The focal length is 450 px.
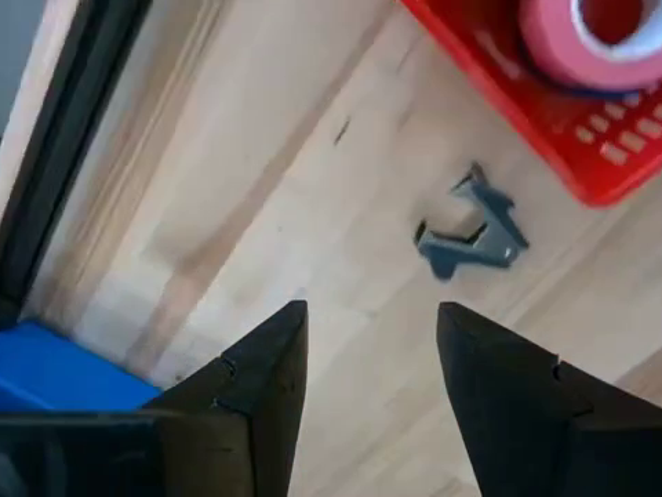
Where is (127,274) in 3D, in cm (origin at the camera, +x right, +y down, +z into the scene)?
(-12.4, 1.6, 27.2)

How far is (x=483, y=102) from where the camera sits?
20.7 cm

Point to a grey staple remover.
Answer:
[475,238]

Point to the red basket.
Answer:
(606, 124)

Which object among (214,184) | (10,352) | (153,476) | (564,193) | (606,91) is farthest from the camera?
(10,352)

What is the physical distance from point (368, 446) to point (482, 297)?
0.133 meters

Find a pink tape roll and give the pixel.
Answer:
(606,35)

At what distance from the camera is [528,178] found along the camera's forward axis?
0.218 m

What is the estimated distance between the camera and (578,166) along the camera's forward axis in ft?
0.525

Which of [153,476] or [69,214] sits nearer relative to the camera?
[153,476]

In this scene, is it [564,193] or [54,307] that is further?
[54,307]

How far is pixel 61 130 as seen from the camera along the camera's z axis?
227 millimetres

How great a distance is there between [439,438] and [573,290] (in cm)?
12.8

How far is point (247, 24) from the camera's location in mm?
208

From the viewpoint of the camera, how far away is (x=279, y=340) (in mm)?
83

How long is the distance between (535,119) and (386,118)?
77 mm

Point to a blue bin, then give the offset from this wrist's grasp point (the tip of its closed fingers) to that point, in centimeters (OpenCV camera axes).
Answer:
[19, 373], offset (-19.9, 5.5, 15.9)

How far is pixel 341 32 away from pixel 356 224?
93mm

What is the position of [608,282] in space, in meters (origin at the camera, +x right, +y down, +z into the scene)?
(0.146, 0.018, 0.233)

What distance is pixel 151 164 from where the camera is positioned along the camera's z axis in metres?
0.242

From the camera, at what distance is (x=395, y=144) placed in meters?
0.220
